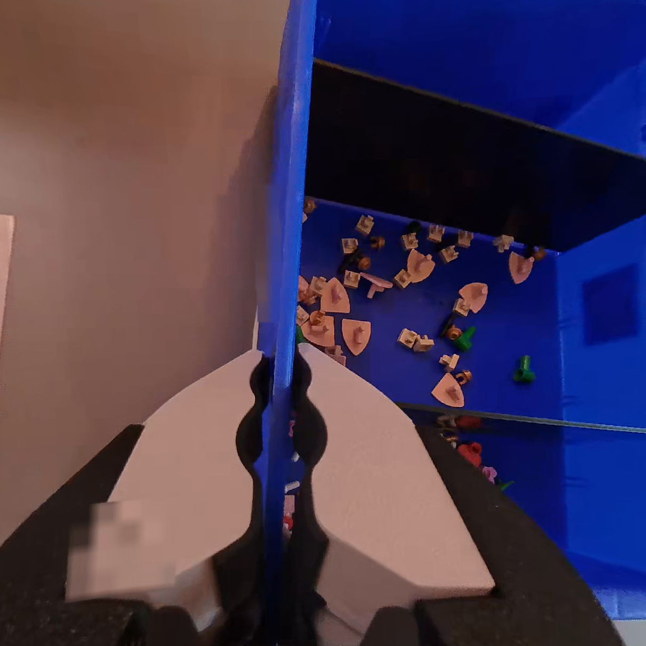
the surface at 428,212 camera depth - 26.1 centimeters
measured depth of the surface at 440,312 - 25.6 centimeters
depth at the surface at 553,173 - 22.8 centimeters
camera range to the surface at 145,315 - 20.6 centimeters
